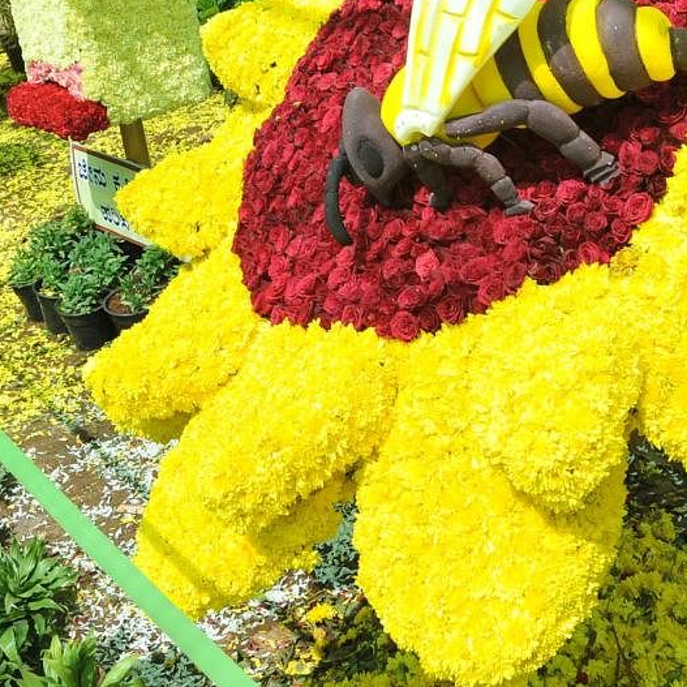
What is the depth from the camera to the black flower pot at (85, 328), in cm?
446.1
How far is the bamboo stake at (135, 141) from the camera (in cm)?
446.9
